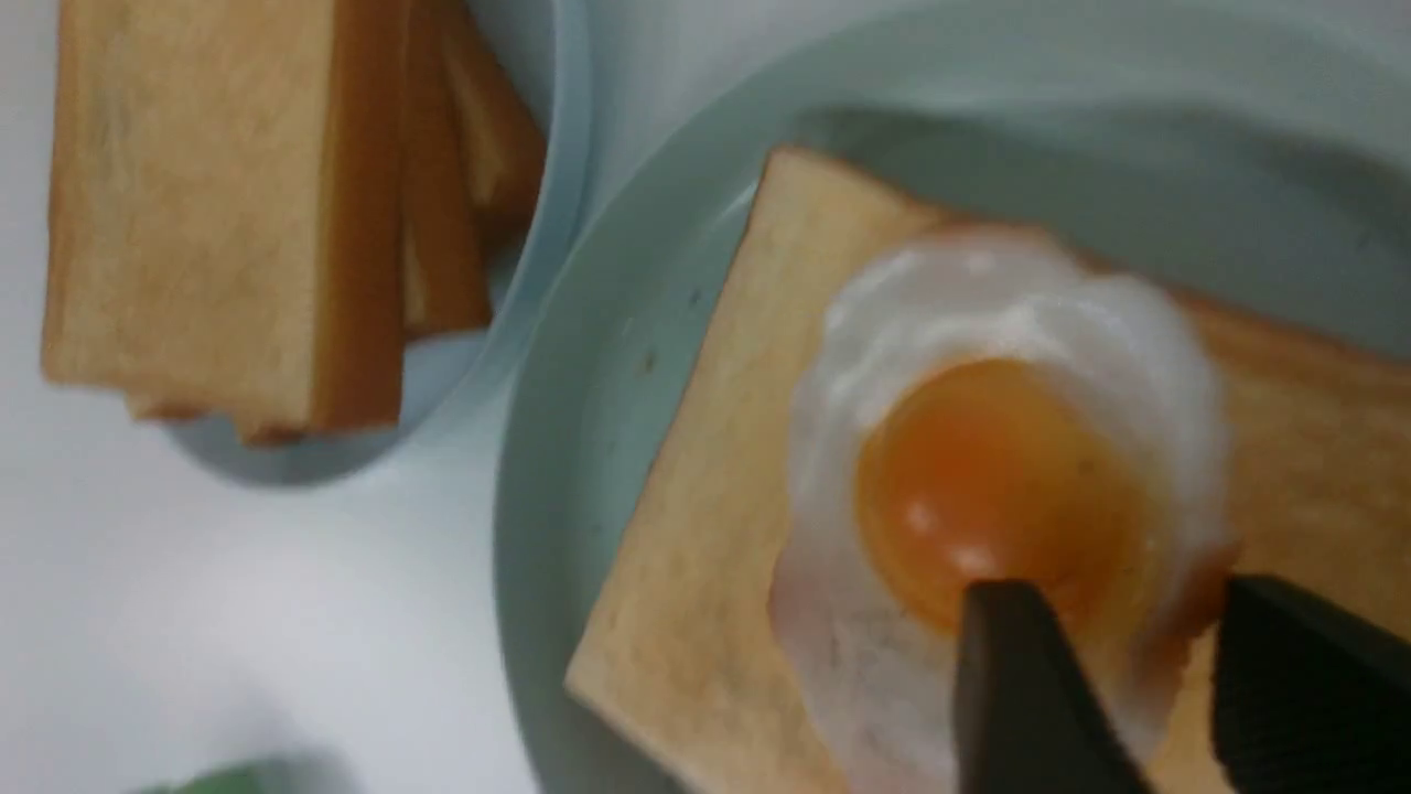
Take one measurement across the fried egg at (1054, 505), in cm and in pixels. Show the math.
Physical size ≈ 5.8 cm
Edges: (792, 514), (1223, 500)
Size in pixels = √((1223 − 792)² + (514 − 500)²) = 431 px
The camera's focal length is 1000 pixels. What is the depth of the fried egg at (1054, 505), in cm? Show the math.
Depth = focal length × physical size / size in pixels = 1000 × 5.8 / 431 = 13.5 cm
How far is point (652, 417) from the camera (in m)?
0.201
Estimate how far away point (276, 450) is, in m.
0.258
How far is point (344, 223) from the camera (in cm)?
18.7
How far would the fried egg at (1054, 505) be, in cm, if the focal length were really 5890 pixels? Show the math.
Depth = focal length × physical size / size in pixels = 5890 × 5.8 / 431 = 79.3 cm
